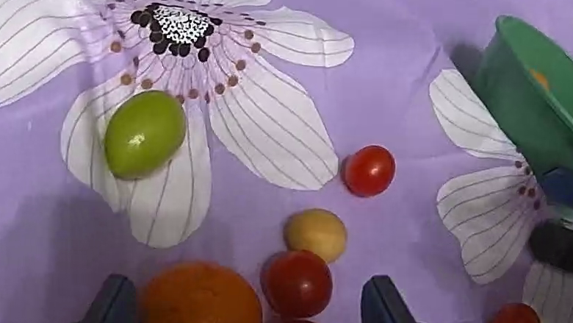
Wedging a spacer between the cherry tomato near <366, 171> and the green fruit near <146, 129>, should it be placed just left or right of the green fruit near <146, 129> in the image? Answer: right
Turned upside down by a half turn, would the image show the green bowl near <550, 109> in its left half? Answer: yes
In Hebrew reading order, which of the green fruit near <146, 129> or the cherry tomato near <366, 171> would be read last? Answer: the green fruit
To spot the green bowl near <550, 109> near the end of an edge-to-edge sweep of the photo, should the sweep begin at the left or right edge? Answer: left
